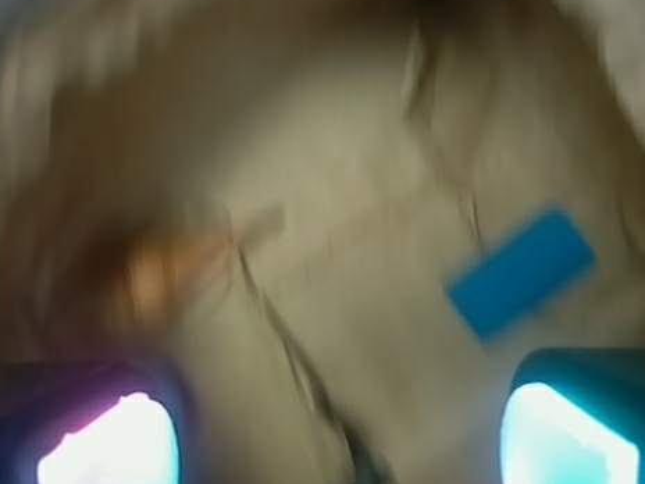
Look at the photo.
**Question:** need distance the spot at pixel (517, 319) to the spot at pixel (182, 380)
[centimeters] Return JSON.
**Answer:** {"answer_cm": 16.2}

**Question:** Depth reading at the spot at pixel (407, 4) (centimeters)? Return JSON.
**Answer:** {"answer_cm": 20.6}

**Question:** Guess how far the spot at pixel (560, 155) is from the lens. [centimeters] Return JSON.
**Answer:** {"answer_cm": 20.8}

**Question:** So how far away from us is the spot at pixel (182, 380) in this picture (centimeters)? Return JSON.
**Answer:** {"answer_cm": 22.2}

